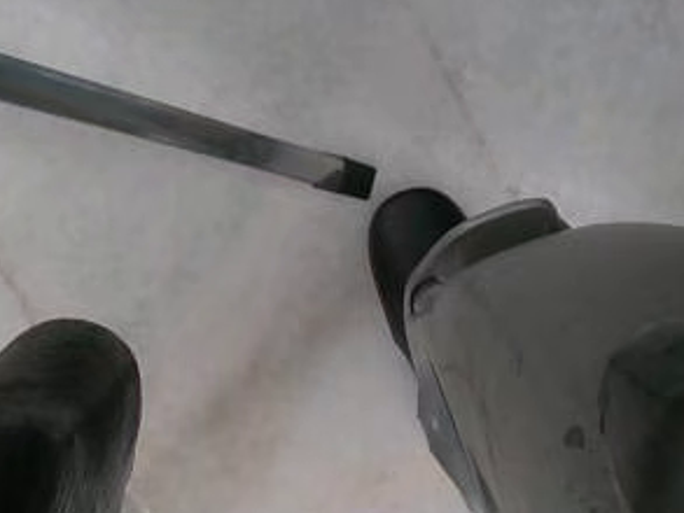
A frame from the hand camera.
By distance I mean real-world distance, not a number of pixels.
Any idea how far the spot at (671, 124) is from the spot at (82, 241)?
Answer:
About 37.4 cm.
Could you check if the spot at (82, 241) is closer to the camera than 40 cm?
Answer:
No.
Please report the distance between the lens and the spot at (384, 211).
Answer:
About 58.9 cm.
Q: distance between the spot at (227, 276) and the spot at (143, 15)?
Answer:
About 16.9 cm.
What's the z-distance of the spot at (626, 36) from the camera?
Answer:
About 58.2 cm.
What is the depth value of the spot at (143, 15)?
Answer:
About 58.5 cm.
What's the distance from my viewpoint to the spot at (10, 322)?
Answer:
About 60.1 cm.
